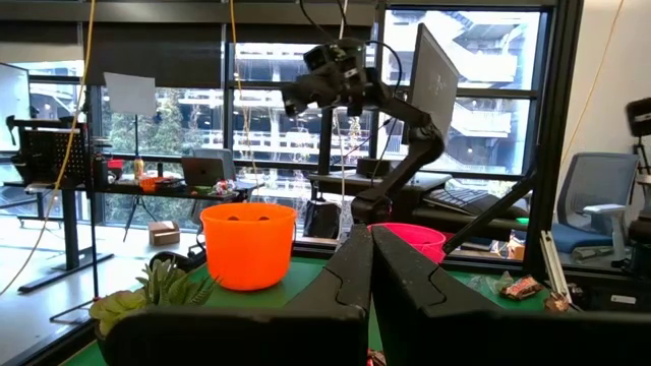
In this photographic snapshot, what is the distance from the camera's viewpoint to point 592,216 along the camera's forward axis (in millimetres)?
2394

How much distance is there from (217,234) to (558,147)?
2.281 feet

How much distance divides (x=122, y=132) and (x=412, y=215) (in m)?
3.539

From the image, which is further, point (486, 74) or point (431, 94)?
point (486, 74)

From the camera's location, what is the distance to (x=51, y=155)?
207.0cm

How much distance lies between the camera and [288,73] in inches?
131.83

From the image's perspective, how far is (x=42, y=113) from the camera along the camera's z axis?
349.6 centimetres

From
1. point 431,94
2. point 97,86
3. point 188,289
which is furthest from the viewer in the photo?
point 97,86

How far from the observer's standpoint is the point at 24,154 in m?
2.113

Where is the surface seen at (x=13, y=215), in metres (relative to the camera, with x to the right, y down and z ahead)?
(-3.168, 0.289, 3.283)

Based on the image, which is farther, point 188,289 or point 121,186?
point 121,186

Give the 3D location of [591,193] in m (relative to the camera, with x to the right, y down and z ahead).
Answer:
(1.982, 0.055, 2.456)

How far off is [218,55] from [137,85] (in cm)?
83.0

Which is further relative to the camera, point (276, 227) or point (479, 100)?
point (479, 100)

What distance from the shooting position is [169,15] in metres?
3.162

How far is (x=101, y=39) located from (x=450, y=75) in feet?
11.810

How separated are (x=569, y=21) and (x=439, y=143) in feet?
1.163

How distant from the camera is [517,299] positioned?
60.4 centimetres

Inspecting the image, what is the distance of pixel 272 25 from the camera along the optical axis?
3.246 m

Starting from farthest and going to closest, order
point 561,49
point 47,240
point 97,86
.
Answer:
point 97,86, point 47,240, point 561,49

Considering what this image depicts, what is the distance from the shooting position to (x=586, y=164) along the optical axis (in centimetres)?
251.8

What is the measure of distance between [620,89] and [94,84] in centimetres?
510.0

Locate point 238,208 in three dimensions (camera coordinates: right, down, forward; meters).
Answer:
(-0.191, 0.048, 0.698)
